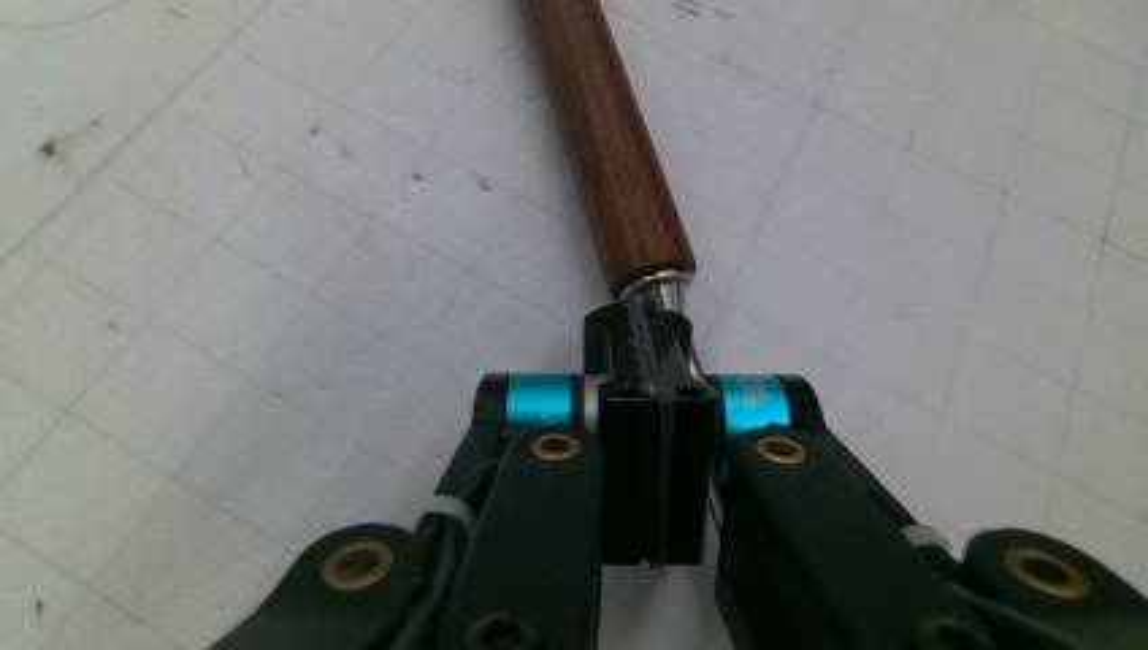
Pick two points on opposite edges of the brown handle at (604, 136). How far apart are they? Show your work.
Real size ≈ 1.3 cm
Endpoints: (567, 149), (641, 124)
Size in pixels = √((641 - 567)² + (149 - 124)²) = 78 px
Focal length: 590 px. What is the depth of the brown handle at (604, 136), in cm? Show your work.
Distance from the camera = focal length · real size / size in pixels = 590 · 1.3 / 78 = 9.8 cm
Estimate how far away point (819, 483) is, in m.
0.062
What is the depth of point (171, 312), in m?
0.110
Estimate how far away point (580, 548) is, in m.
0.054
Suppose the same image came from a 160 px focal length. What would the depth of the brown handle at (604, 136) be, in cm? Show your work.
Distance from the camera = focal length · real size / size in pixels = 160 · 1.3 / 78 = 2.7 cm
